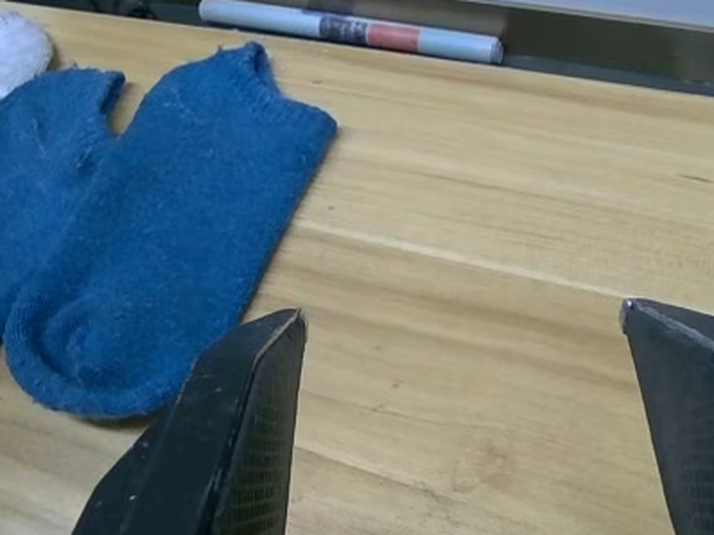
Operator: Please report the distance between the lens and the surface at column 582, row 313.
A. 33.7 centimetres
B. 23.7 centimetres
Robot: B.
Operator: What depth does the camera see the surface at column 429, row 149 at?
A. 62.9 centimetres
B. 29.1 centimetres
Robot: B.
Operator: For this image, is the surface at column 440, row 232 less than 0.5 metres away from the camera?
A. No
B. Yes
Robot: B.
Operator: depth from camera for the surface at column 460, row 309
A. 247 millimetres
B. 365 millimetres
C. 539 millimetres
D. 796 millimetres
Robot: A.
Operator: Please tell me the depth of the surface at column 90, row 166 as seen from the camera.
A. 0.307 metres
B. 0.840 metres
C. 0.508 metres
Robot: A.
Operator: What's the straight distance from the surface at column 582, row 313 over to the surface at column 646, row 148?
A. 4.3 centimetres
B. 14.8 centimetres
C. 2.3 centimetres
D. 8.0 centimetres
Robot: D.
